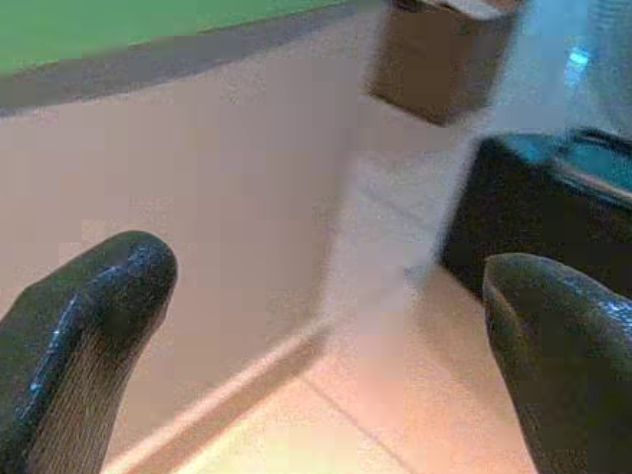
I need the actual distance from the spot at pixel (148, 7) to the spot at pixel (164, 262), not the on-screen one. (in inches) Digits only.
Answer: 14.0
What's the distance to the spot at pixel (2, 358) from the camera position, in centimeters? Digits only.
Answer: 6.3
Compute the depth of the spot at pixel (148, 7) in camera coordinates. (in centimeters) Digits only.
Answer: 39.9
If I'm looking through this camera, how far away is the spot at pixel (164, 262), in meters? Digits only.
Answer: 0.099
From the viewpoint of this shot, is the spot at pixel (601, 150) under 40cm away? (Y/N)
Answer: N
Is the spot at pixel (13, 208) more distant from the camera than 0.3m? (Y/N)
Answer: Y
